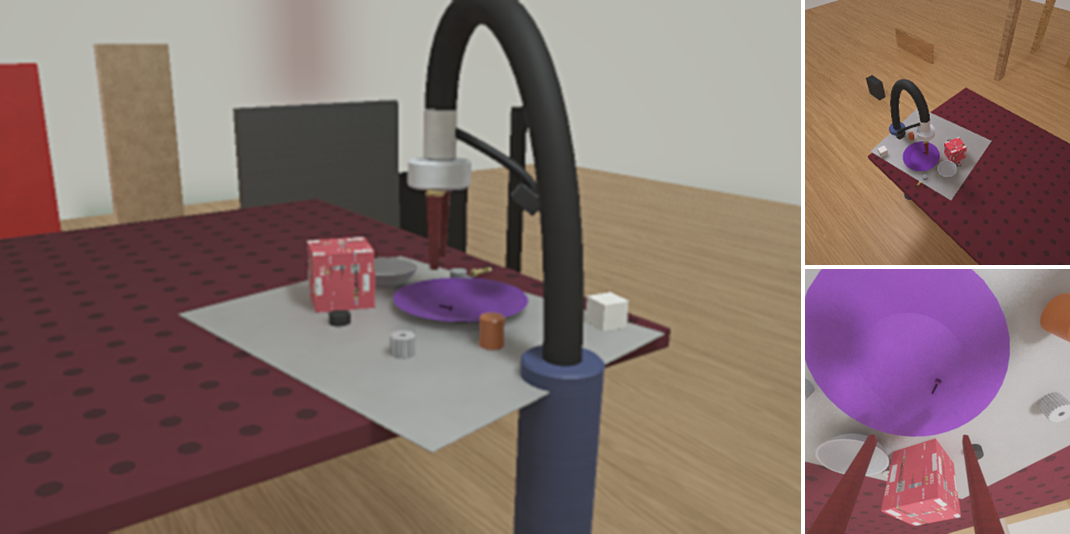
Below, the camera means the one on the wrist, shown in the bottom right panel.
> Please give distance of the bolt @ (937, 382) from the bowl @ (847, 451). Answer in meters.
0.186 m
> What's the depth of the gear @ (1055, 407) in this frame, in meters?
0.176 m
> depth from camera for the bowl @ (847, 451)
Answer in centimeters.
23.9 cm
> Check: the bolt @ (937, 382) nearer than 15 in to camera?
yep
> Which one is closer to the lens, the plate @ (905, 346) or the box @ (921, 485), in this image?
the plate
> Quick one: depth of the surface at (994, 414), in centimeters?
20.9 cm
